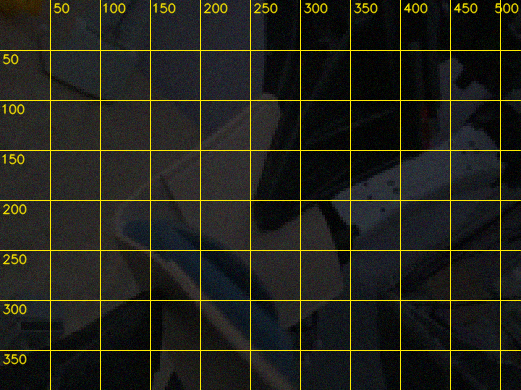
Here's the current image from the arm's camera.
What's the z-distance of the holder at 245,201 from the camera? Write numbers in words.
one hundred seventy-six millimetres
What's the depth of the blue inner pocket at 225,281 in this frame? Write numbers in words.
one hundred thirty-four millimetres
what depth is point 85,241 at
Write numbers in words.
four hundred forty-seven millimetres
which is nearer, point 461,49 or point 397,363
point 397,363
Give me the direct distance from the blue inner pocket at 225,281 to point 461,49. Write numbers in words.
two hundred forty-six millimetres
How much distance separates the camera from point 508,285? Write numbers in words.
one thousand two hundred fifty-eight millimetres
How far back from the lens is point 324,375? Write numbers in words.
five hundred fifty-two millimetres
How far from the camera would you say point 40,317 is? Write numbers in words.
three hundred twenty-nine millimetres
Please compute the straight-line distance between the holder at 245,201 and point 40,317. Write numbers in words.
two hundred twenty-four millimetres
